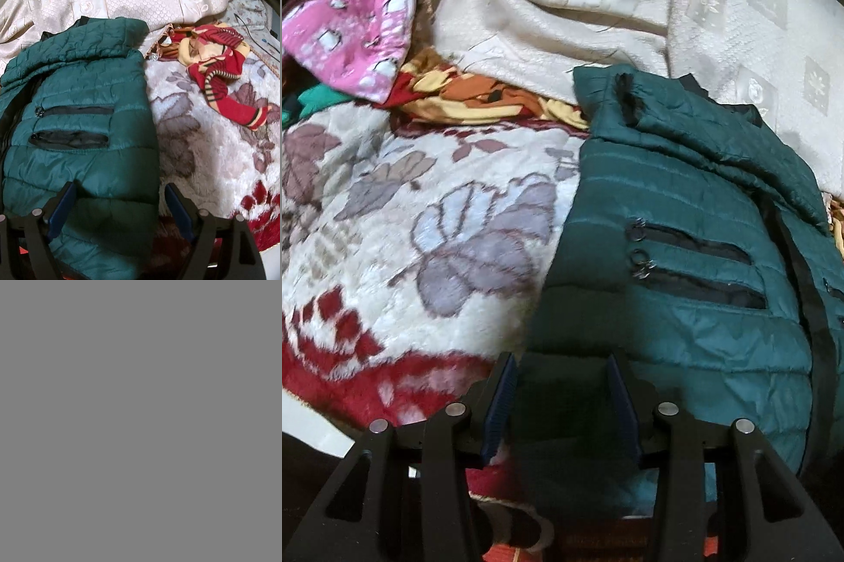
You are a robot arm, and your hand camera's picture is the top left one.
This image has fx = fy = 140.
Question: What is the distance between the camera and the point at (22, 84)?
Answer: Approximately 24.1 cm

Question: What is the distance between the camera and the floral blanket at pixel (227, 151)?
Answer: Approximately 15.7 cm

Question: What is the distance between the camera and the point at (52, 111)?
Answer: Approximately 16.0 cm

Question: What is the distance between the camera and the point at (31, 88)?
Answer: Approximately 20.9 cm

Question: What is the distance between the camera and the jacket at pixel (71, 128)?
Answer: Approximately 14.1 cm

Question: What is the distance between the camera and the point at (190, 193)?
Answer: Approximately 13.2 cm

Question: depth of the point at (140, 92)
Answer: Approximately 16.0 cm

